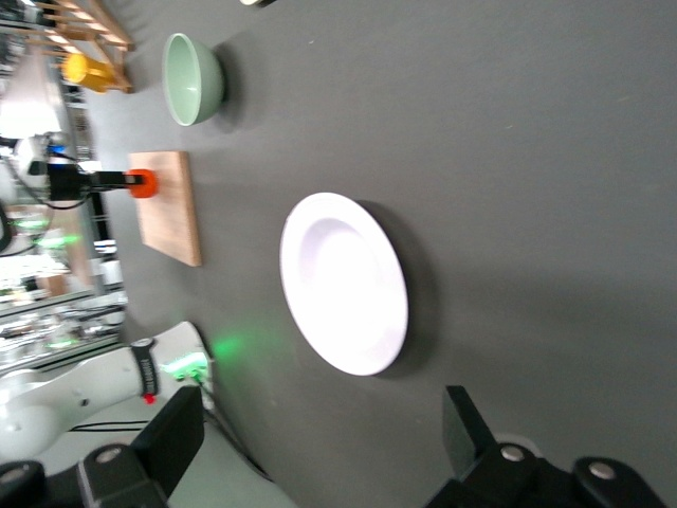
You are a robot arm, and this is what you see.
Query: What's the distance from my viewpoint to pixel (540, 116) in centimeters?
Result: 30.6 cm.
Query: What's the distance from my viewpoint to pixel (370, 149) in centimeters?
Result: 44.2 cm.
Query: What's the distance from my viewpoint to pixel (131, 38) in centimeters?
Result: 90.6 cm.
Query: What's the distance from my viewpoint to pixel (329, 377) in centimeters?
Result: 58.8 cm.
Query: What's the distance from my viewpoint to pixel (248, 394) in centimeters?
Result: 82.8 cm.
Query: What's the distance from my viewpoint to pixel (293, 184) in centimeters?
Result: 56.2 cm.
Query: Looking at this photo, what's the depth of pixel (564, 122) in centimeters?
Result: 29.5 cm.
